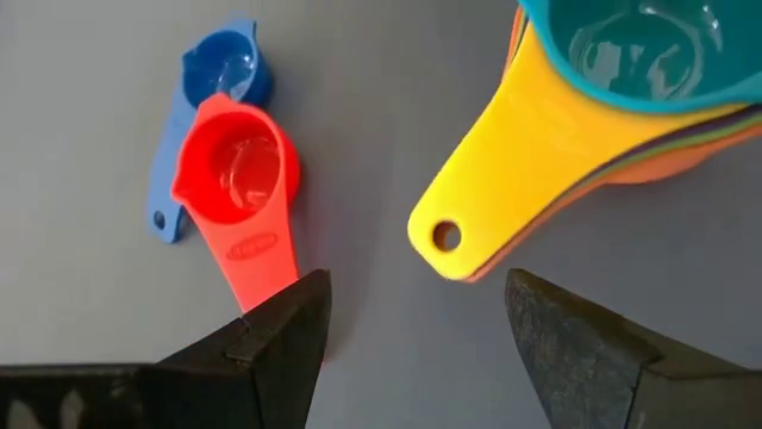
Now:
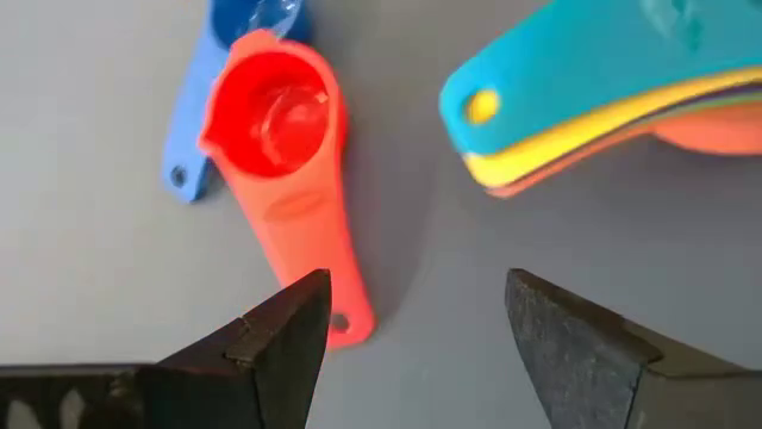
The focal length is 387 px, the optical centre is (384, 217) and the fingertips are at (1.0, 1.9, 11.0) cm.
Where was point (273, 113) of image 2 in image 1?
[237, 164]
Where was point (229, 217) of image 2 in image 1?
[203, 255]
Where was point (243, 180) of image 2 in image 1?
[209, 225]
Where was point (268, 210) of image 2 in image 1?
[231, 250]
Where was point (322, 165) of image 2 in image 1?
[274, 210]
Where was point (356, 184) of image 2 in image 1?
[311, 223]
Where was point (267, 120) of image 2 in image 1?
[232, 170]
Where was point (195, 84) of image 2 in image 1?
[171, 137]
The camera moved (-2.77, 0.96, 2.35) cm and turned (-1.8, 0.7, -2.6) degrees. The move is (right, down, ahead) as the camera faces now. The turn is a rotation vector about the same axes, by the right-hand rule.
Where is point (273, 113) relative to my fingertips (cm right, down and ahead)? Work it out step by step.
Match in image 1: (237, 164)
Lens distortion: small
Corrected for the turn = (237, 164) rotated by (1.8, -0.7, 2.6) degrees = (234, 144)
Shift in x = 234 − 273 = -39 px
Pixels from centre = 234 − 384 = -150 px
Depth = (focal length × move right − pixels from centre × move ahead) ÷ shift = (387 × (-2.77) − (-150) × 2.35) ÷ (-39) = (-1071.99 − (-352.5)) ÷ (-39) = -719.49 ÷ (-39) = 18.4 cm
Right of the camera = (x − centre x) × depth ÷ focal length = (273 − 384) × 18.4 ÷ 387 = -5.3 cm
Down from the camera = (y − centre y) × depth ÷ focal length = (113 − 217) × 18.4 ÷ 387 = -4.9 cm
Offset = (right, down, depth) − fingertips = (-5.3, -4.9, 18.4) − (1.0, 1.9, 11.0) = (-6.3, -6.8, 7.4) cm
Between the fingers? no
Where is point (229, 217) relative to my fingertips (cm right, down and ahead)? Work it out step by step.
Match in image 1: (203, 255)
Lens distortion: small
Corrected for the turn = (203, 255) rotated by (1.8, -0.7, 2.6) degrees = (196, 235)
Shift in x = 196 − 229 = -33 px
Pixels from centre = 196 − 384 = -188 px
Depth = (focal length × move right − pixels from centre × move ahead) ÷ shift = (387 × (-2.77) − (-188) × 2.35) ÷ (-33) = (-1071.99 − (-441.8)) ÷ (-33) = -630.19 ÷ (-33) = 19.1 cm
Right of the camera = (x − centre x) × depth ÷ focal length = (229 − 384) × 19.1 ÷ 387 = -7.6 cm
Down from the camera = (y − centre y) × depth ÷ focal length = (217 − 217) × 19.1 ÷ 387 = 0.0 cm
Offset = (right, down, depth) − fingertips = (-7.6, 0.0, 19.1) − (1.0, 1.9, 11.0) = (-8.6, -1.9, 8.1) cm
Between the fingers? no
